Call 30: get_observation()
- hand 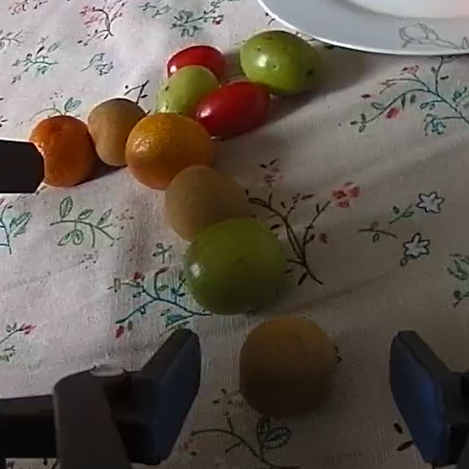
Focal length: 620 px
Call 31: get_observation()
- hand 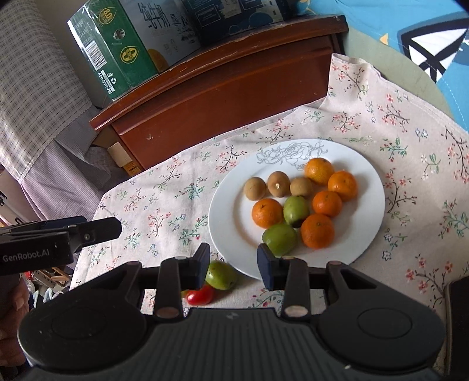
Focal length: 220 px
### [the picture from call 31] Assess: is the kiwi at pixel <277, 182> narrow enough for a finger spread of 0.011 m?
No.

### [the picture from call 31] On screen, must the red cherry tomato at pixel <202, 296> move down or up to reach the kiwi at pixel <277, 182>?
Up.

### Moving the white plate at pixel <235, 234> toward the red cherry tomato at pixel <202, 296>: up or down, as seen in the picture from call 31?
Down.

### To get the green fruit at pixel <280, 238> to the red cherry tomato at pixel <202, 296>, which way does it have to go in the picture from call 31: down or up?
Down.

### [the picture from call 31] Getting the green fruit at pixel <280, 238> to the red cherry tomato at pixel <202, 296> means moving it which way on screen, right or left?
Left.

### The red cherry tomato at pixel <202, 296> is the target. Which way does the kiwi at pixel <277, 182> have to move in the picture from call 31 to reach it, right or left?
Left.

